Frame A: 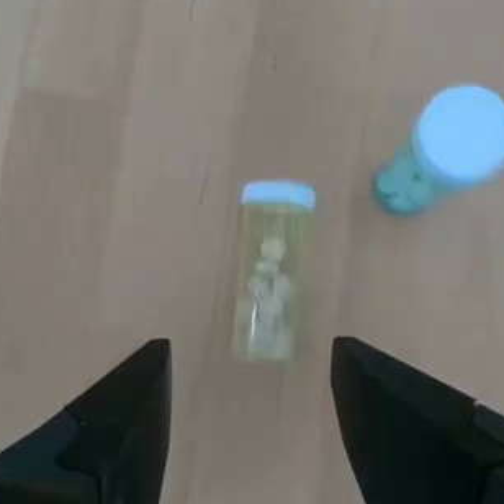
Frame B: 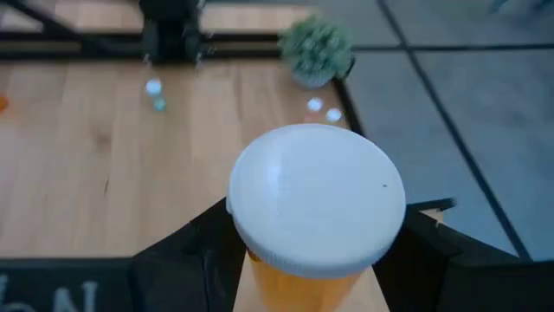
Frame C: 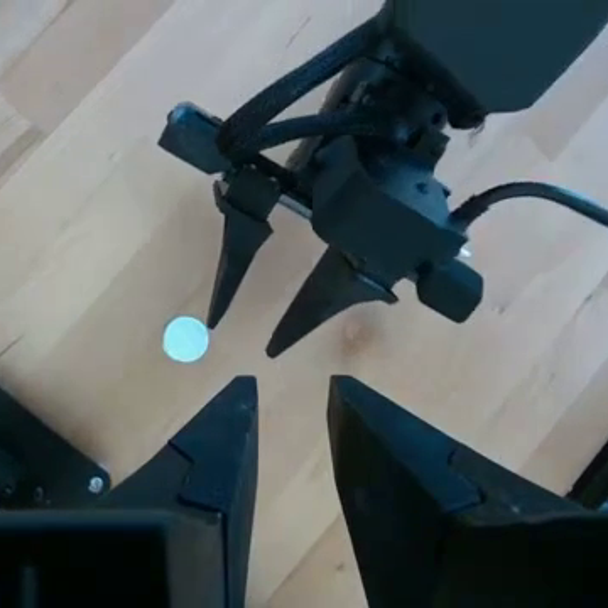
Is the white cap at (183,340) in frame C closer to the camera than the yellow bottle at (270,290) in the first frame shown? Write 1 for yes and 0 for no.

0

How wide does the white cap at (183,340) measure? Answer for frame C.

Approximately 31 millimetres

